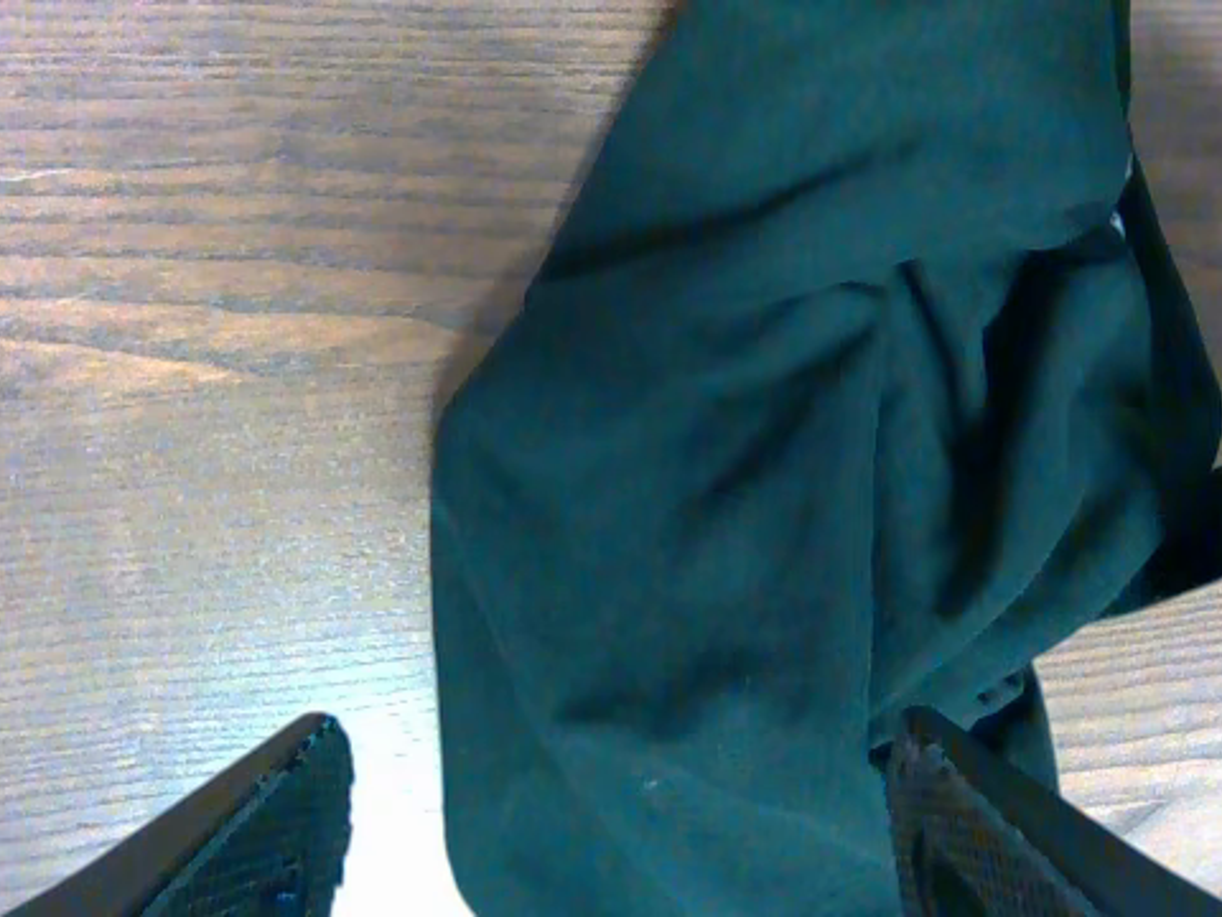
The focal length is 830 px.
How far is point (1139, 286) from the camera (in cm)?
26.0
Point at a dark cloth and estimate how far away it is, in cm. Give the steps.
Pixel: (831, 424)
Endpoints: (436, 458), (1213, 458)
Apparent span = 1213 - 436 = 777 px
True span ≈ 24.6 cm
Distance = focal length × true span / apparent span = 830 × 24.6 / 777 = 26.3 cm
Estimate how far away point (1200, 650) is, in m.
0.29
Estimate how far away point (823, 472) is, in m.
0.24
